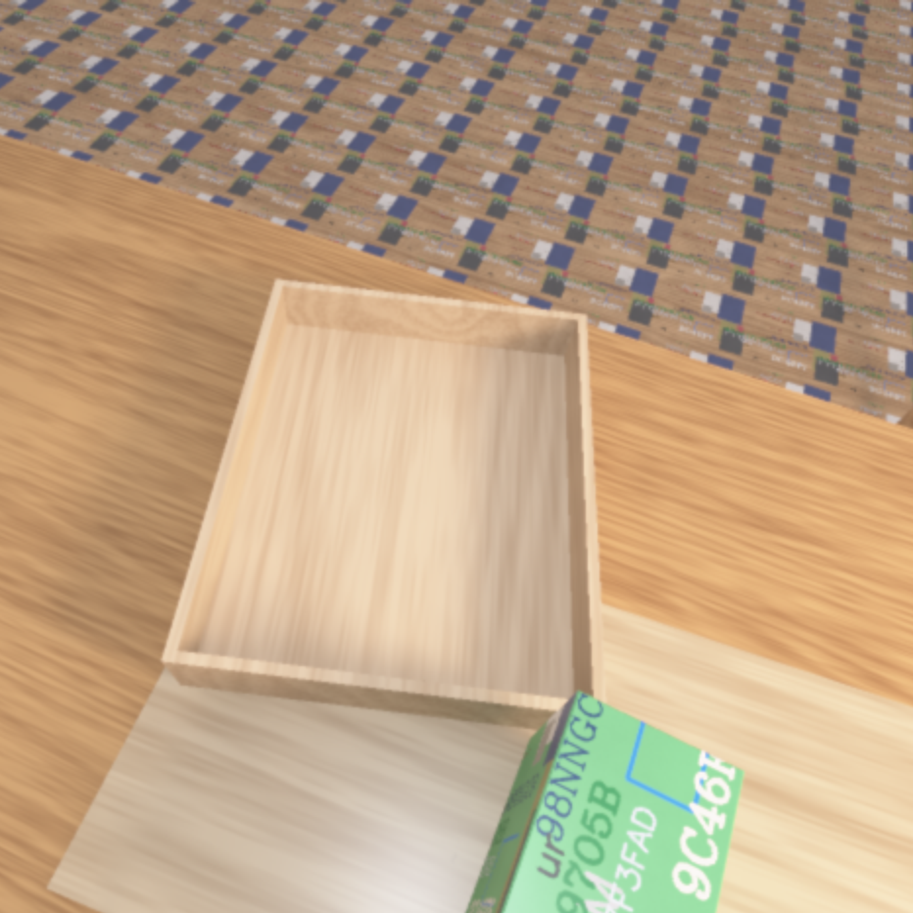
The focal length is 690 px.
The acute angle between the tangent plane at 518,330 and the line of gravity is 0°.
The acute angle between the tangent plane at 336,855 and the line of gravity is 90°.
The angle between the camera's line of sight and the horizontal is 56°.
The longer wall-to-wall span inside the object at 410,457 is 9.4 in.
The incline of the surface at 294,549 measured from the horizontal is 0°.
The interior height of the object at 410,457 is 1.3 in.
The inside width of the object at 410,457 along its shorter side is 7.4 in.
